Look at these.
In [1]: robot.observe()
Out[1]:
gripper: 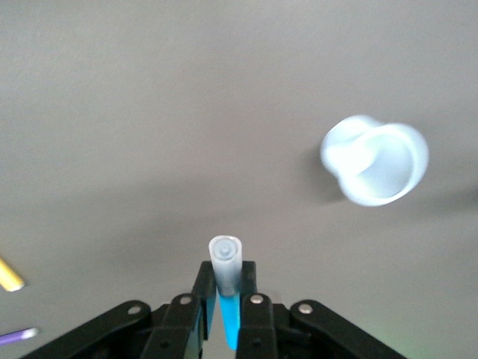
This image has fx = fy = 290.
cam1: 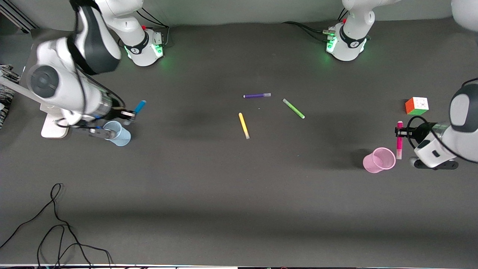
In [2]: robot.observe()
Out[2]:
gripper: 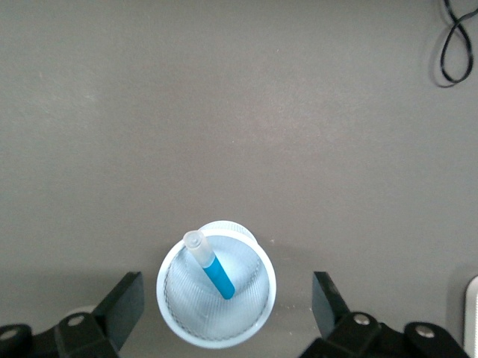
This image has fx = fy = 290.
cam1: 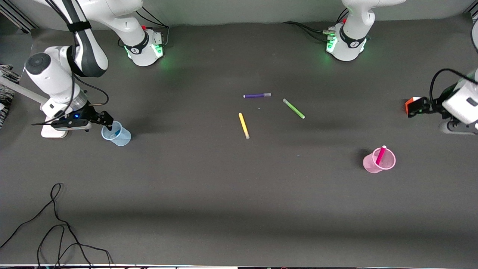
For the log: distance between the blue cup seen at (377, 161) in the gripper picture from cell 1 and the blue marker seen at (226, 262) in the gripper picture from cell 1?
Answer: about 33.2 cm
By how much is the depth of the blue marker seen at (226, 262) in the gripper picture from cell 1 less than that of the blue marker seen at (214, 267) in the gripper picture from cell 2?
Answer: 9.4 cm
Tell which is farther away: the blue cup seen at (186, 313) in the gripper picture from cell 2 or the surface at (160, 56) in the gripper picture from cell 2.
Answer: the surface at (160, 56) in the gripper picture from cell 2
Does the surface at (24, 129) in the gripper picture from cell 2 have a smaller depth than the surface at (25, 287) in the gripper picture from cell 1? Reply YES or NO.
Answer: YES
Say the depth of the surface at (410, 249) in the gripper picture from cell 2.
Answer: about 32.7 cm
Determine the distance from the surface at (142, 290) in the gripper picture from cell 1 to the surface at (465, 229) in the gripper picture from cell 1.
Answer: about 53.8 cm
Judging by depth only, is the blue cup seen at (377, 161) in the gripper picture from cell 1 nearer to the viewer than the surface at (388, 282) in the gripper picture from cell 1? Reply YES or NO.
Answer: YES
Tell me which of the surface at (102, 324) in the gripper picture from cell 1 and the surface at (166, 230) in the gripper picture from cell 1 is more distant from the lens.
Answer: the surface at (166, 230) in the gripper picture from cell 1
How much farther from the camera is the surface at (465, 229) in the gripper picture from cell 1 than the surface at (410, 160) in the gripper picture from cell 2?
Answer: 13.1 cm
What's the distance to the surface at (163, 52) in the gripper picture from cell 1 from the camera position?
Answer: about 36.3 cm
